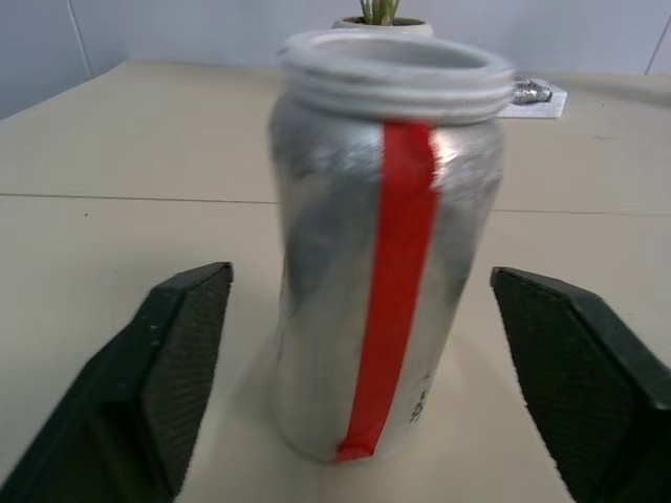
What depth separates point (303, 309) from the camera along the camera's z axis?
8.8cm

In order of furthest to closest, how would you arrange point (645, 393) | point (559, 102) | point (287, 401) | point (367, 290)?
point (559, 102) → point (287, 401) → point (367, 290) → point (645, 393)

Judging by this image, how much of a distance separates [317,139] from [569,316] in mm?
52

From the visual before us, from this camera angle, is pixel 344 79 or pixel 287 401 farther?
pixel 287 401

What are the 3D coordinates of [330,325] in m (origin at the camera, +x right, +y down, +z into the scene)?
(-0.001, 0.015, 0.085)

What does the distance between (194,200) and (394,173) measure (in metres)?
0.180

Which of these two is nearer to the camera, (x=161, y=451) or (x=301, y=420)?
(x=161, y=451)

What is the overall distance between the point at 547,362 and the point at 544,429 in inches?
0.50

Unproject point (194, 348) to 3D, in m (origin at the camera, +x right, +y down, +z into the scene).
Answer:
(-0.025, 0.017, 0.074)

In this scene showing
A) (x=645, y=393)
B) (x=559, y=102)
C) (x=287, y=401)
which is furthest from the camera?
(x=559, y=102)

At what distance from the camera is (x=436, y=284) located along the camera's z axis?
84mm

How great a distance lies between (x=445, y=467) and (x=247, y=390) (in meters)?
0.058

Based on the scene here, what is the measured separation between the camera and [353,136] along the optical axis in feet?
0.220

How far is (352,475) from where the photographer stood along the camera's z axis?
0.346 ft

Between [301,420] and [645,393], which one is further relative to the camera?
[301,420]

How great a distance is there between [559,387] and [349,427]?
50mm

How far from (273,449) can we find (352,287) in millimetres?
58

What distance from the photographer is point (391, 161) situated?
0.067 metres

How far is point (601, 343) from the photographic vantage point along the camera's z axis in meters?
0.063

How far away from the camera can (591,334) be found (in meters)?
0.065

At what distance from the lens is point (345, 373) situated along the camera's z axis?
91 mm

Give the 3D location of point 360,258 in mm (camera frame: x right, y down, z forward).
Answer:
(4, 1, 75)

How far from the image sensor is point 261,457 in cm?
10.7
